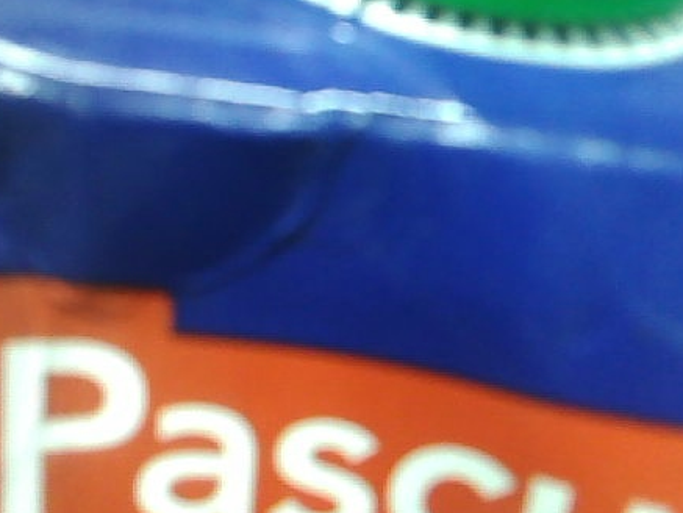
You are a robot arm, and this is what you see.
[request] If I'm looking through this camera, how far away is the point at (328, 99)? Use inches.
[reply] 2.5 inches
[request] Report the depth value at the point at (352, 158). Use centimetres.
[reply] 6.4 centimetres
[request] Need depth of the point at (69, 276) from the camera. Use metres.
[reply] 0.073 metres
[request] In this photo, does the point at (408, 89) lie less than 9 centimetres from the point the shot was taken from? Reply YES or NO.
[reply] YES
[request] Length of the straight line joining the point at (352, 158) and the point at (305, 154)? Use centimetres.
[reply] 0.4 centimetres
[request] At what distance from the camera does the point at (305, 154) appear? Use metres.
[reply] 0.064 metres
